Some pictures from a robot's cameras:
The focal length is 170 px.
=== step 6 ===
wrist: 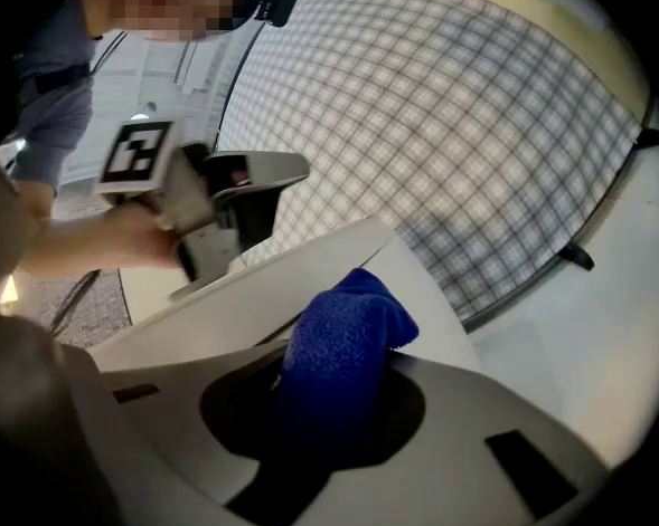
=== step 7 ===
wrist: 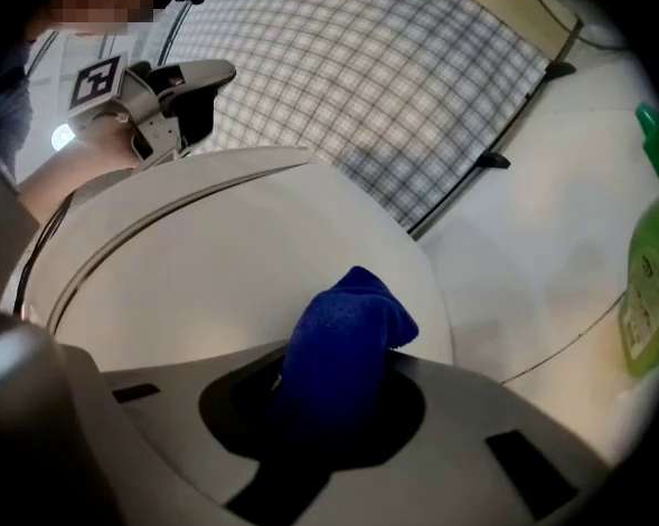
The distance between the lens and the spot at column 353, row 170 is 0.553m.
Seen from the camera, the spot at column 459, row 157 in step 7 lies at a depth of 0.427m.
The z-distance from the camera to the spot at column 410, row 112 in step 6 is 0.376m.
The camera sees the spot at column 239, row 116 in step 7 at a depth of 0.516m.
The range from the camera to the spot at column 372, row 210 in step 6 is 0.541m.
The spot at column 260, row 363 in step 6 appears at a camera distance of 0.071m.
